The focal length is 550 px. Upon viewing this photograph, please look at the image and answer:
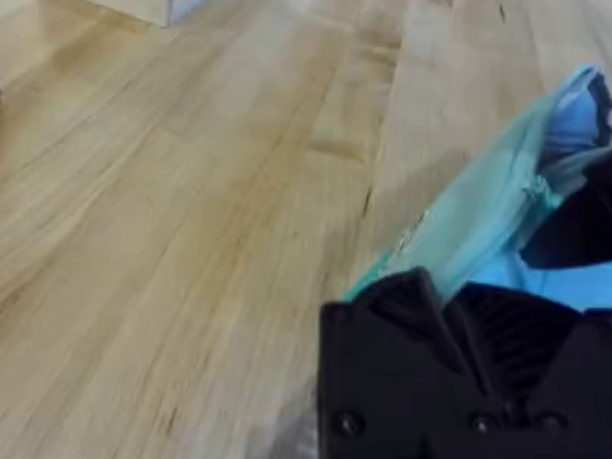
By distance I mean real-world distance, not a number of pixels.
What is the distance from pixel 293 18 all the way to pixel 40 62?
220 millimetres

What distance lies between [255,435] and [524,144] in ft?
0.509

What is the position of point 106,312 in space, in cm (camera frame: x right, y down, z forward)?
(-8.8, 3.7, 24.4)

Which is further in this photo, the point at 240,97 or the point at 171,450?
the point at 240,97

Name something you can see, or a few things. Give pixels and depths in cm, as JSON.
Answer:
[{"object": "bag", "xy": [497, 206], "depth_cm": 20.4}]

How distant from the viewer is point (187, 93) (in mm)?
375

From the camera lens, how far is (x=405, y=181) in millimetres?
357

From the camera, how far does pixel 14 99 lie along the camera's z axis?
332 mm

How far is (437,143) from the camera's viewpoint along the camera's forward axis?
39.8cm

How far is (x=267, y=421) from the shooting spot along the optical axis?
22.3 cm

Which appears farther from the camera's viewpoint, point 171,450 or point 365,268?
point 365,268

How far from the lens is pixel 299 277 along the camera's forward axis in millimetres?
281

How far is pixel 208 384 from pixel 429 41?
40.8 centimetres

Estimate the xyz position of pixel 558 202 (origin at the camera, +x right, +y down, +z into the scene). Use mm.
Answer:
(94, -10, 205)

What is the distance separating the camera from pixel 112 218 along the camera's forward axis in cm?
28.3

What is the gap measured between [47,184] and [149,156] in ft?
0.187

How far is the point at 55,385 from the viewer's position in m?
0.216

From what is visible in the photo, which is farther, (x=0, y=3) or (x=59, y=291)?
(x=0, y=3)
